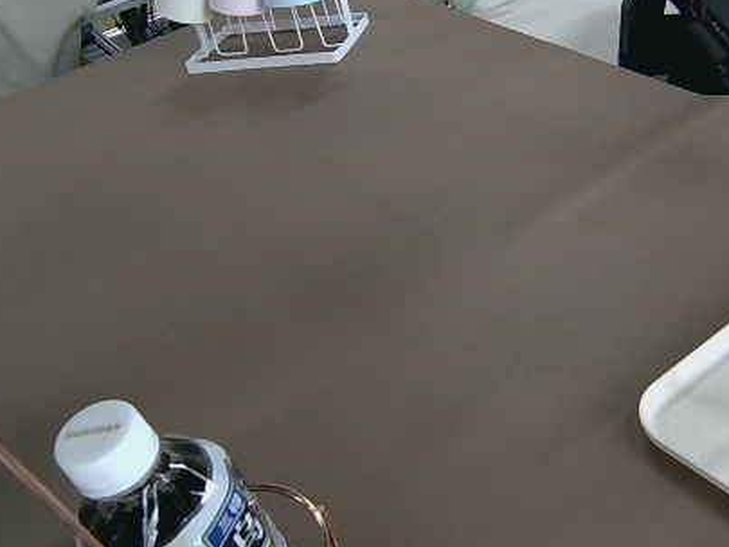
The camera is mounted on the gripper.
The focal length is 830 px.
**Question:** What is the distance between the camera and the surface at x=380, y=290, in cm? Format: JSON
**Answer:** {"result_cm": 67.5}

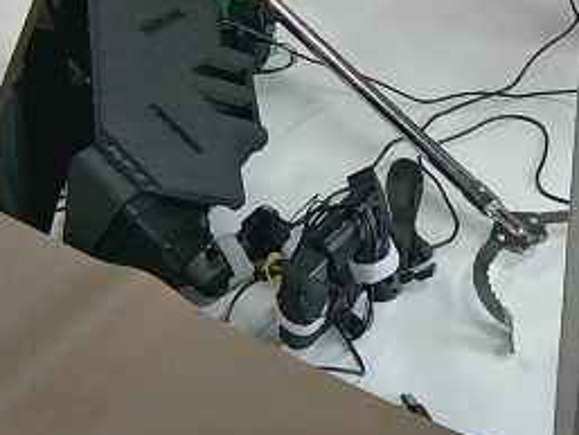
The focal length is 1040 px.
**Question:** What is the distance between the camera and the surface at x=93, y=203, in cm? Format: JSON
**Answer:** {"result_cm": 80.9}

